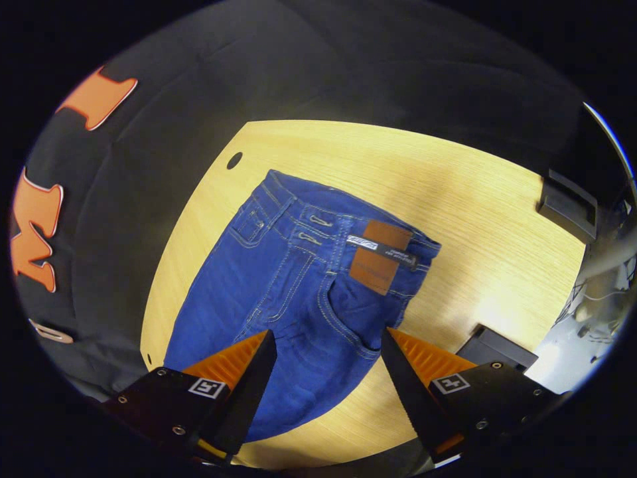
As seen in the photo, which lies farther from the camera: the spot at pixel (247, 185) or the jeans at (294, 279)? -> the spot at pixel (247, 185)
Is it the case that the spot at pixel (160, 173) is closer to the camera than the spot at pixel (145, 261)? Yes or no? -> yes
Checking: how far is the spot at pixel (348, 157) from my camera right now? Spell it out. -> twenty-eight centimetres
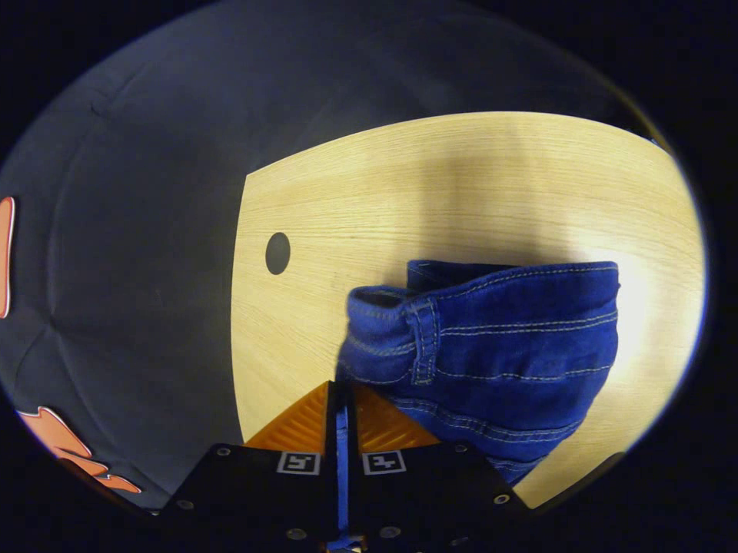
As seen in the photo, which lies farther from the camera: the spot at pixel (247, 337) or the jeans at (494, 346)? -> the spot at pixel (247, 337)
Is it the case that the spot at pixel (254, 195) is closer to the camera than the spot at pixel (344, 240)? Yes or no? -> no
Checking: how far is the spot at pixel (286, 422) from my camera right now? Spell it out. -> nine centimetres
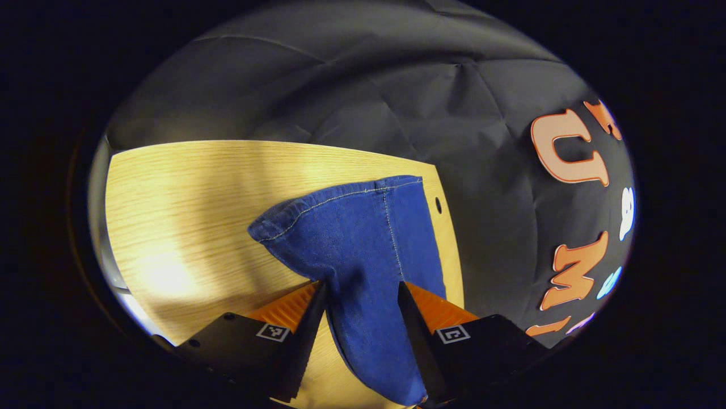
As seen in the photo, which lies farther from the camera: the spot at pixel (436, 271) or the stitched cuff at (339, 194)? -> the spot at pixel (436, 271)
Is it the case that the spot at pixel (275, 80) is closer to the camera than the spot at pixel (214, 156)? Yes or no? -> no
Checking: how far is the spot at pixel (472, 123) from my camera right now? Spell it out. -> fifty-four centimetres
